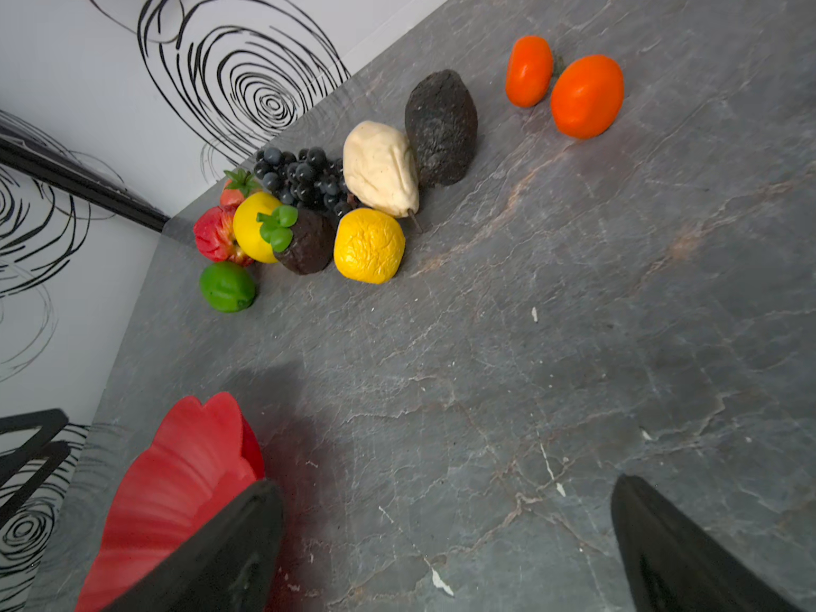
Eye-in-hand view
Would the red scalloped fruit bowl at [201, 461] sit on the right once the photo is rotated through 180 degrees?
yes
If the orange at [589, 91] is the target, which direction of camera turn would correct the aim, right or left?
right
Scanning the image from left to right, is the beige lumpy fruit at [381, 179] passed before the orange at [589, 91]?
yes
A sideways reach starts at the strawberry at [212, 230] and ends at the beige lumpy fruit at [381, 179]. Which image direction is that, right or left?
right
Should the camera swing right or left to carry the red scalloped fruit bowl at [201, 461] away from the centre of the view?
right
